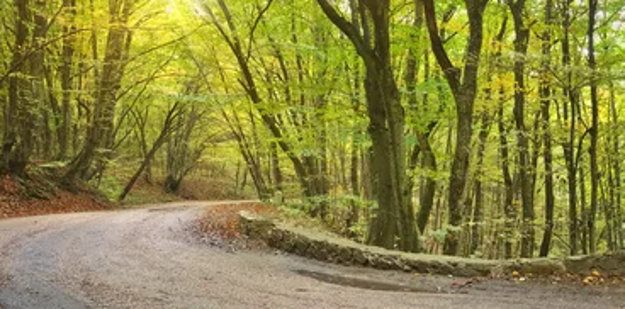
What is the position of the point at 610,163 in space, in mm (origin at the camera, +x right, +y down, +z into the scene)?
(8491, 265, 13300)

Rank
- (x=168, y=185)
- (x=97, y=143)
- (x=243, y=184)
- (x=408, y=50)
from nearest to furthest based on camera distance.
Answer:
(x=408, y=50) → (x=97, y=143) → (x=168, y=185) → (x=243, y=184)

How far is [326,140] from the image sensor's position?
14821mm

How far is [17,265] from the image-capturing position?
6.92 m

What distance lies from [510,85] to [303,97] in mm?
6818

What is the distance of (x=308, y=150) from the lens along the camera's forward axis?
43.4 feet

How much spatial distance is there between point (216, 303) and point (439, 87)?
29.4 feet

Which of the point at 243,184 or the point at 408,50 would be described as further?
the point at 243,184

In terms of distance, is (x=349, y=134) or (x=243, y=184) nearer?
(x=349, y=134)

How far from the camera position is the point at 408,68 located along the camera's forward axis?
43.4 ft

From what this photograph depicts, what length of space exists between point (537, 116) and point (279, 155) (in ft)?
27.7

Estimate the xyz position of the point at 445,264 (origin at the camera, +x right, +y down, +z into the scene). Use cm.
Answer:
(196, 160, 709)

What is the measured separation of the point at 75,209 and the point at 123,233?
323 inches

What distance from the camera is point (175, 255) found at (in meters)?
8.22

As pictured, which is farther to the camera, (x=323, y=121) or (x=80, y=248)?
(x=323, y=121)

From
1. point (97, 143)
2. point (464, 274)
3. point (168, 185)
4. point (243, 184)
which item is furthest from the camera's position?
point (243, 184)

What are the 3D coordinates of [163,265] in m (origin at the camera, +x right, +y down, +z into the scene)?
(-2.05, 1.56, 7.31)

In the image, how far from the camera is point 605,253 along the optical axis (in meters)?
6.55

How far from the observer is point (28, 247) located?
8.37 m

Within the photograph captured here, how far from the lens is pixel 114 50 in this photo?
19651 mm

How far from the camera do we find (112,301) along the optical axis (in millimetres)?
5249

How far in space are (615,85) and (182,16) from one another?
1393cm

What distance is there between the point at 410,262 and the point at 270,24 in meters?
9.56
